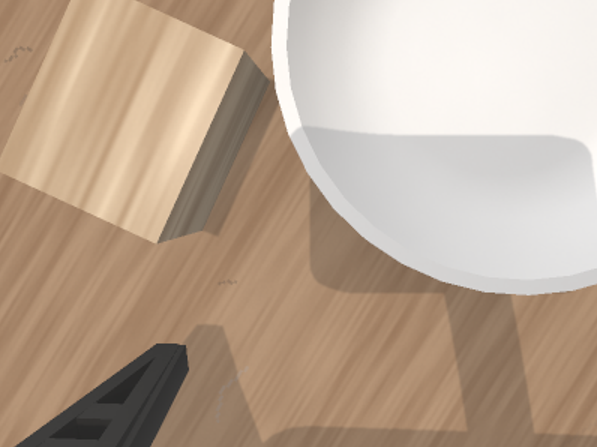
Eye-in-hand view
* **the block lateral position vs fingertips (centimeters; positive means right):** -5
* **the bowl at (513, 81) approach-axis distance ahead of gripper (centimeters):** 3
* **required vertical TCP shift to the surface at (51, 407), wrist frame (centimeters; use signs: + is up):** -2
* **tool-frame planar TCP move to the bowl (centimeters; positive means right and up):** (+2, +5)
